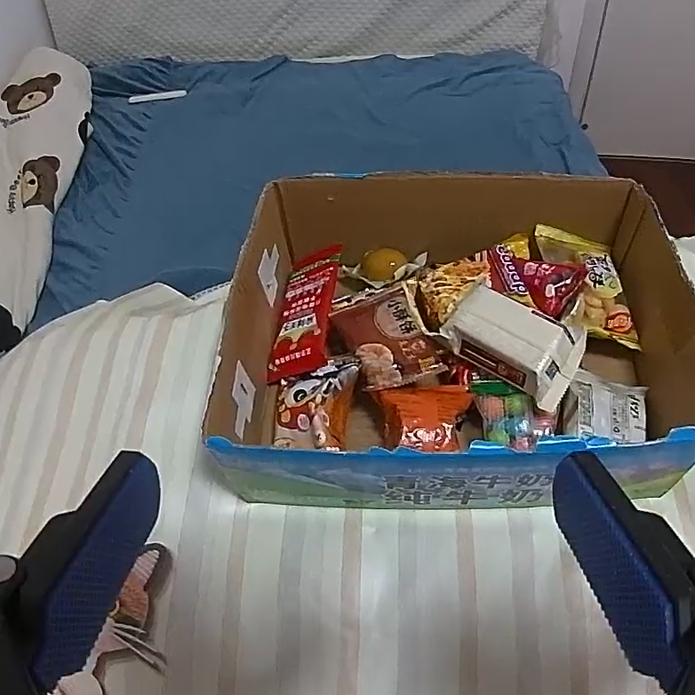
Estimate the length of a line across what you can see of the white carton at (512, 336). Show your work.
Physical size ≈ 10.1 cm
Edges: (460, 300), (573, 378)
Size in pixels = √((573 − 460)² + (378 − 300)²) = 137 px
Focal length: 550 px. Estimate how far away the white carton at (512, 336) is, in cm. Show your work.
Distance = focal length × physical size ÷ size in pixels = 550 × 10.1 ÷ 137 = 40.5 cm
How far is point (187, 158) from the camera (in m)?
1.293
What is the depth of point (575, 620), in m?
0.306
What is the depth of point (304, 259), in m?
0.510
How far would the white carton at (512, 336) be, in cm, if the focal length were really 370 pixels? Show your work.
Distance = focal length × physical size ÷ size in pixels = 370 × 10.1 ÷ 137 = 27.3 cm
